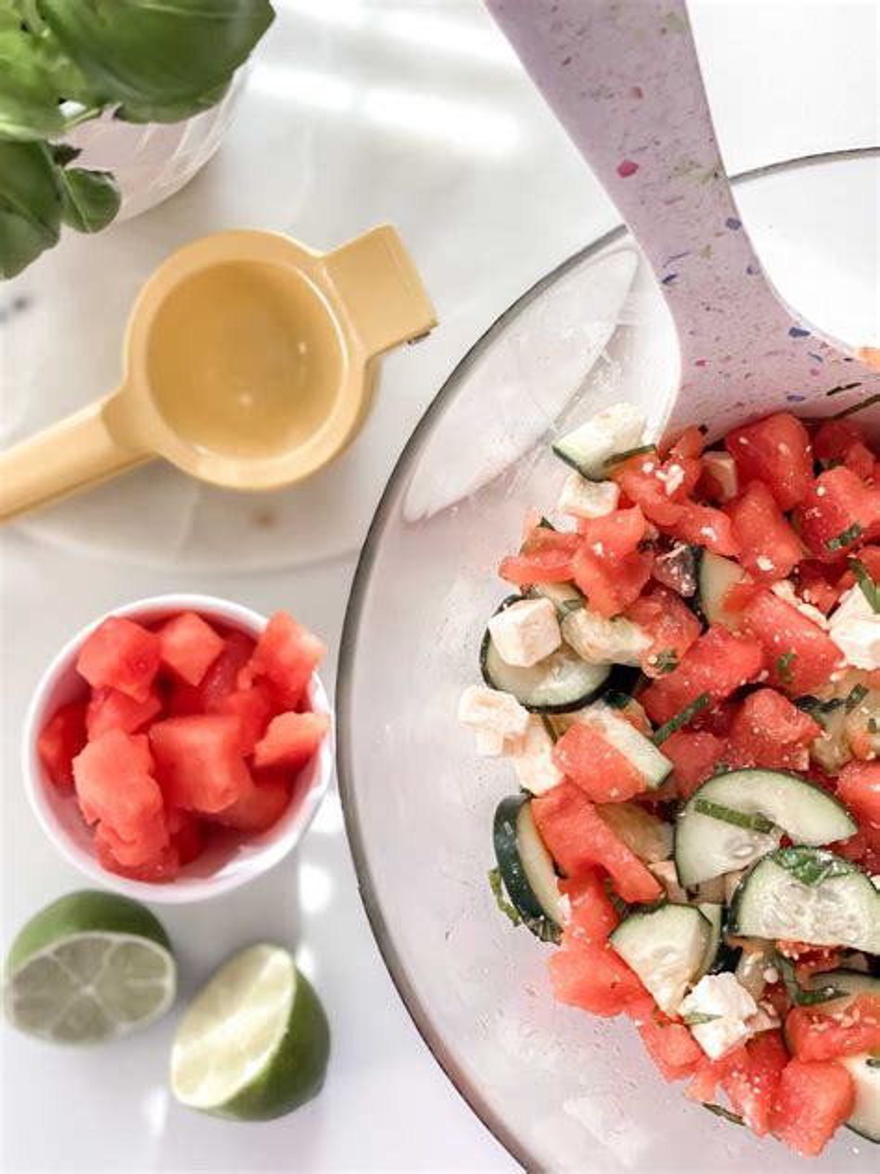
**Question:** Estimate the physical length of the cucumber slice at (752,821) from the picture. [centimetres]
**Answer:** 4.4 centimetres

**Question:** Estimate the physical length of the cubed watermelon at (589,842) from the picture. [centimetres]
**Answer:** 4.2 centimetres

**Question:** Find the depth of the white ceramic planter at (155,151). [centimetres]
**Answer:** 64.0 centimetres

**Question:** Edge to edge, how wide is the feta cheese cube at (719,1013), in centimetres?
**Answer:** 1.9 centimetres

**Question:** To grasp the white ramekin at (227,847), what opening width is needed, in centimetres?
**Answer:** 9.1 centimetres

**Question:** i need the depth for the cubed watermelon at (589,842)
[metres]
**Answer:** 0.607 metres

